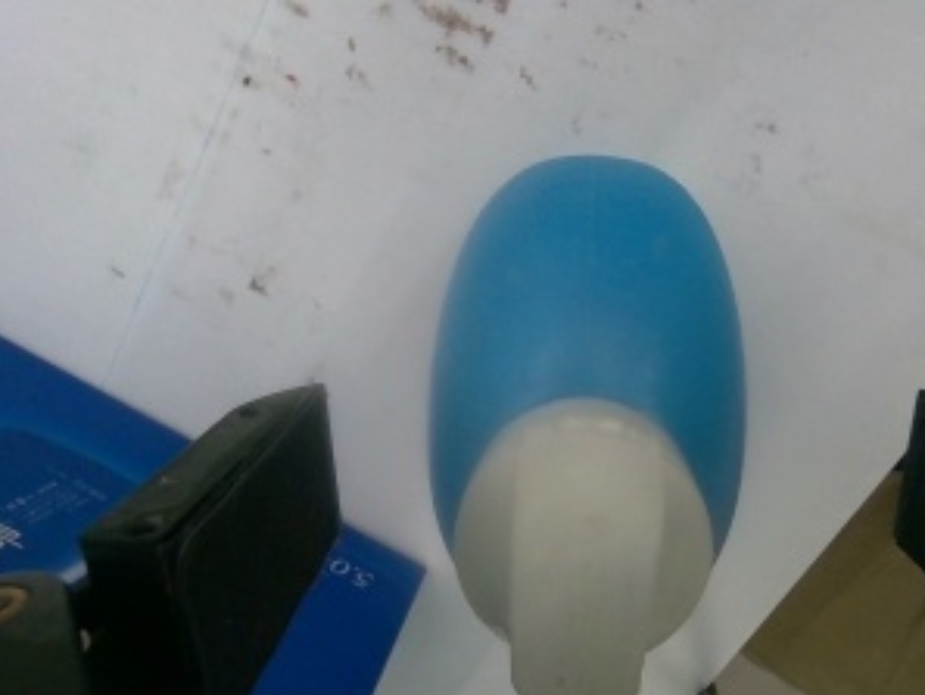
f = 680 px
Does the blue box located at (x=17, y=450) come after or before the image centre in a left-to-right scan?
Before
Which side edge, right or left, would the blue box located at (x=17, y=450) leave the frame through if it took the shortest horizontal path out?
Left
